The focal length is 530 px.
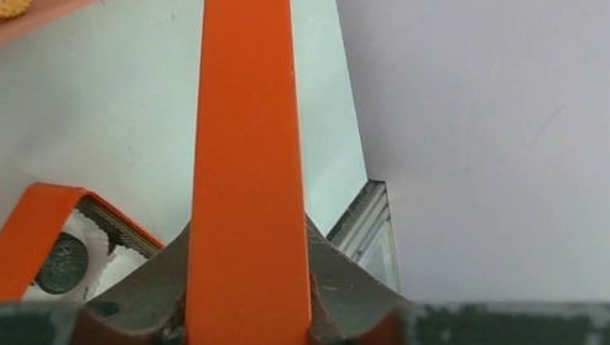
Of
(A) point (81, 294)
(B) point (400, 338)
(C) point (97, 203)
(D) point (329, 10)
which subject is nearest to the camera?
(B) point (400, 338)

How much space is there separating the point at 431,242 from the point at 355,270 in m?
0.99

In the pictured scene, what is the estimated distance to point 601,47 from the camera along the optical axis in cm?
75.1

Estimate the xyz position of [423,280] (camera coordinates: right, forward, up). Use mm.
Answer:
(234, 1103, -213)

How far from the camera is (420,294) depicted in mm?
1125

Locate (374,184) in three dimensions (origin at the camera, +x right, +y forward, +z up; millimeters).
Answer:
(127, 1015, -22)

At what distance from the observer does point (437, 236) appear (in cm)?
103.6

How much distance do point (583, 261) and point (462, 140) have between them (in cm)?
27.8

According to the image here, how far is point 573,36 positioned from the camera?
76.0 centimetres

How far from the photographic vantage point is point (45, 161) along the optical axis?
39.9cm

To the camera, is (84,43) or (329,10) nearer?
(84,43)

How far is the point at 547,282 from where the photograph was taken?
3.198 feet

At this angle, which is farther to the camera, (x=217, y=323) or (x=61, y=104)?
(x=61, y=104)

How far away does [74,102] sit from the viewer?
0.42m

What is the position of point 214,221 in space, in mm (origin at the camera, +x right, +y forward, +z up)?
(-13, 75, -7)

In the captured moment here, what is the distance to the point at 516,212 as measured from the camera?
0.93 metres

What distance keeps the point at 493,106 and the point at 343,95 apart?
0.23m

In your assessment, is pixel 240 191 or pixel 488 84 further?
pixel 488 84

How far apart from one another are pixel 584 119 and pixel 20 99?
2.479ft

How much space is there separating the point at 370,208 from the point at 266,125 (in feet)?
2.94

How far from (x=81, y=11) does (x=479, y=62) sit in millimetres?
617

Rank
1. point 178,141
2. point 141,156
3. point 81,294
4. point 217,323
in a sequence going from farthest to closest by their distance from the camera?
point 178,141 → point 141,156 → point 81,294 → point 217,323

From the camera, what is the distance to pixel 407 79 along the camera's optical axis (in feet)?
2.96
